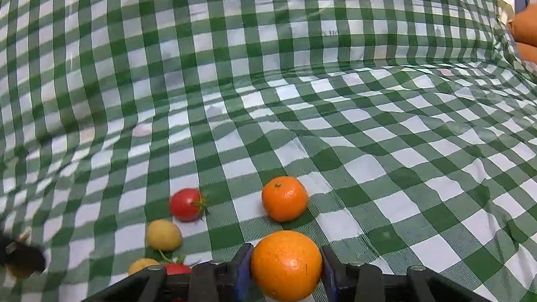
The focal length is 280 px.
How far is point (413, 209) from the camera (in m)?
0.225
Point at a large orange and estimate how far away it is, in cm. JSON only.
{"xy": [286, 266], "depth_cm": 11.8}
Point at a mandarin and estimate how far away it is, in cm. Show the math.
Pixel: (285, 198)
Edge pixels: (261, 202), (309, 195)
Apparent size = sqrt((309 - 261)^2 + (202 - 195)^2) = 49 px
Physical size ≈ 3.9 cm
Depth = focal length * physical size / apparent size = 280 * 3.9 / 49 = 22.3 cm
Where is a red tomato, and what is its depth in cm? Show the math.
Pixel: (186, 205)
Edge pixels: (183, 188), (190, 222)
Apparent size = sqrt((190 - 183)^2 + (222 - 188)^2) = 35 px
Physical size ≈ 3.1 cm
Depth = focal length * physical size / apparent size = 280 * 3.1 / 35 = 24.8 cm
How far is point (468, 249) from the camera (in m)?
0.183
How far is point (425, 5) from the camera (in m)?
0.501
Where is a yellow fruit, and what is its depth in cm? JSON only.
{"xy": [164, 234], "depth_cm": 20.9}
